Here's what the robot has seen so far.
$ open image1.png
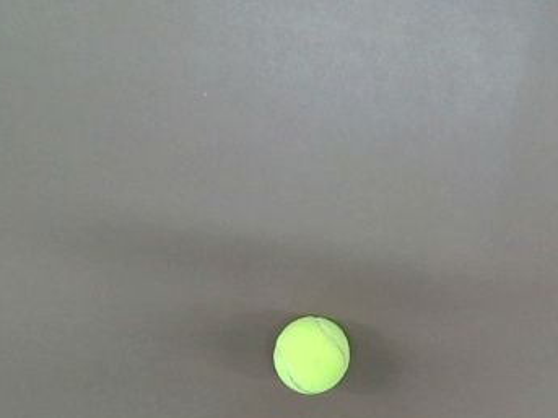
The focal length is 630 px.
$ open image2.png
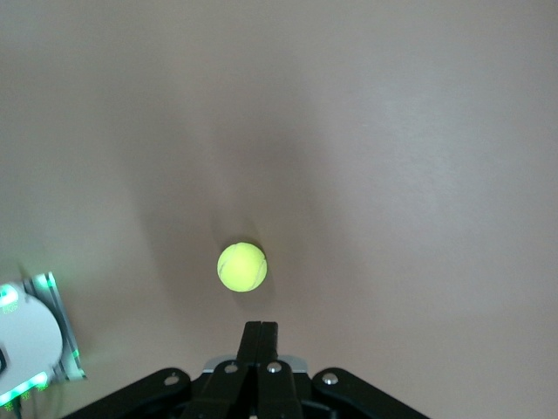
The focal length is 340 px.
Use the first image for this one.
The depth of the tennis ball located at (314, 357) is 0.522 meters.
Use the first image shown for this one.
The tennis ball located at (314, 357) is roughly 0.066 meters across.
